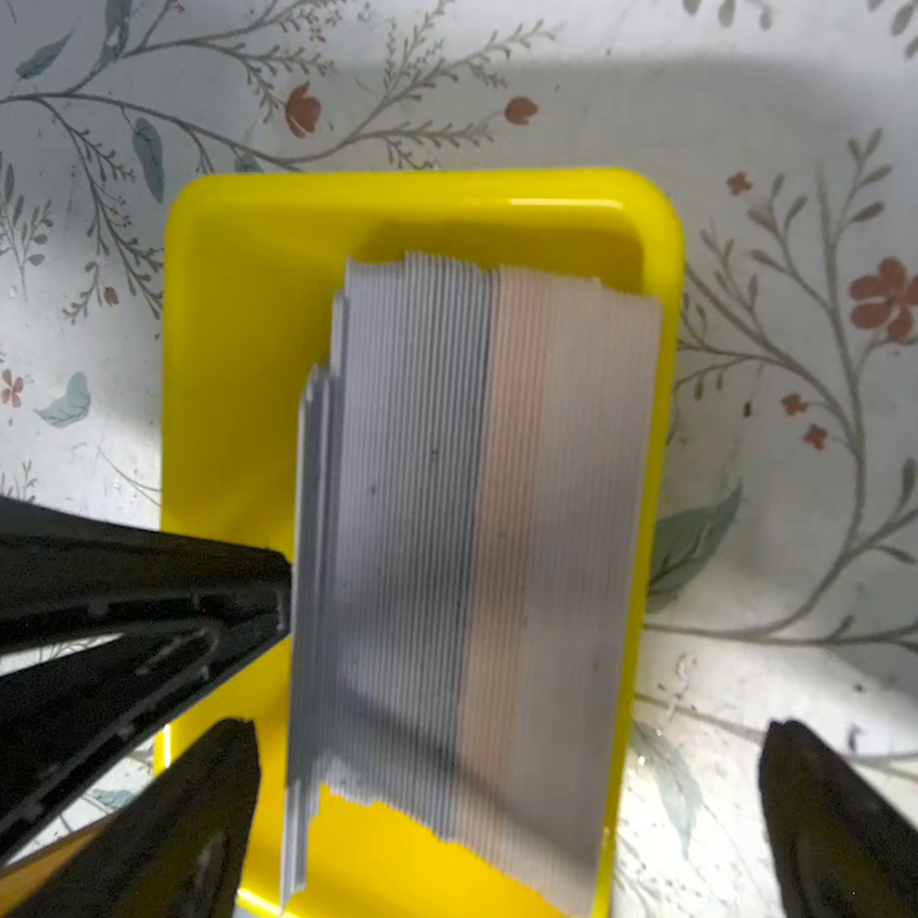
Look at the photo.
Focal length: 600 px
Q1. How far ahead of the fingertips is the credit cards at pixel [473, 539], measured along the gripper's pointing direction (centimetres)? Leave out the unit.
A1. 1.0

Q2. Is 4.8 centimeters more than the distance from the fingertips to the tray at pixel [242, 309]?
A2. No.

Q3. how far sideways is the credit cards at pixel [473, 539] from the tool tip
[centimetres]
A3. 0.5 to the left

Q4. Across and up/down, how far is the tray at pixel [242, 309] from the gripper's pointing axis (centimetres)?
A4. 5.1 to the left / 5.2 up

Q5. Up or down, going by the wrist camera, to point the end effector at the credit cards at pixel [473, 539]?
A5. up

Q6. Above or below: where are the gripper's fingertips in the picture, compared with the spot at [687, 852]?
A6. Above.

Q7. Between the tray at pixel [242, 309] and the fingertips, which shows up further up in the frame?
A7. The tray at pixel [242, 309].

